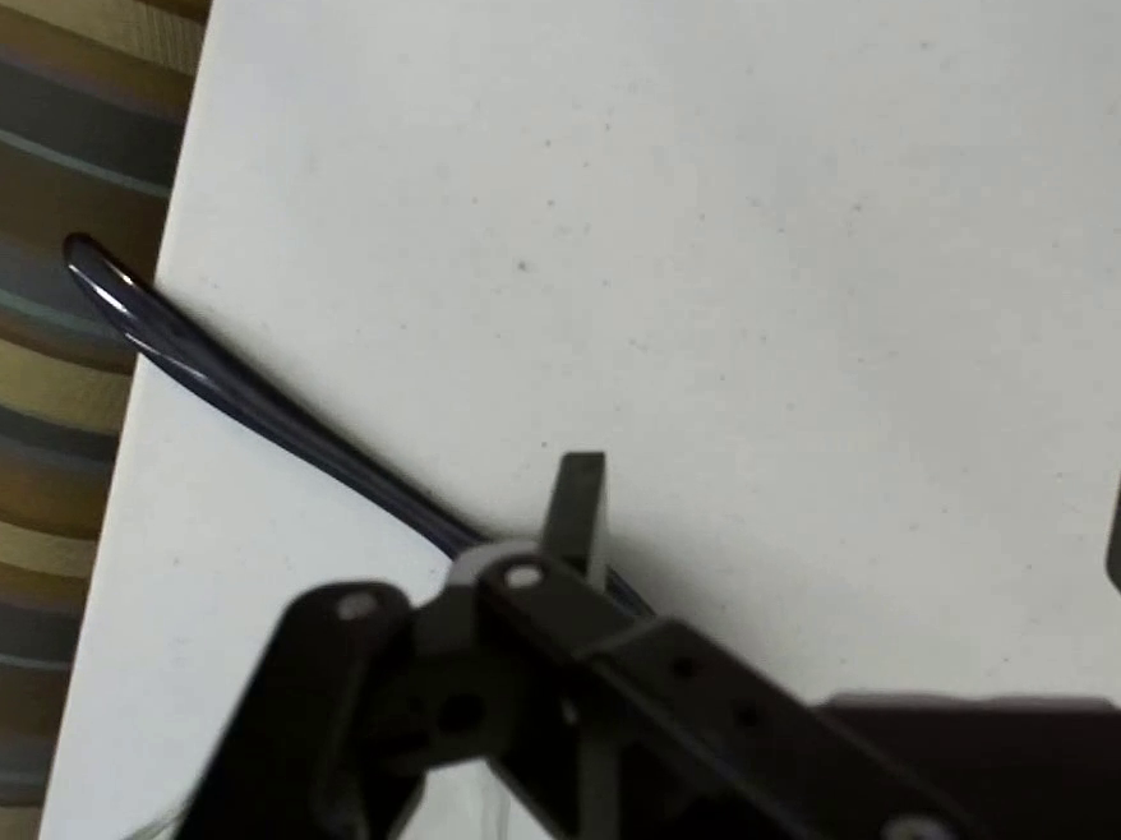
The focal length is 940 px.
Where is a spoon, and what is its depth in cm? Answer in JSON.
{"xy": [304, 432], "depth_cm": 26.7}
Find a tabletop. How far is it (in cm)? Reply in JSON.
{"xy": [834, 240], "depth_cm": 23.4}
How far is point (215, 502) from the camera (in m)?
0.283
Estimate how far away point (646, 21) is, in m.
0.231
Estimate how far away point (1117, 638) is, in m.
0.241
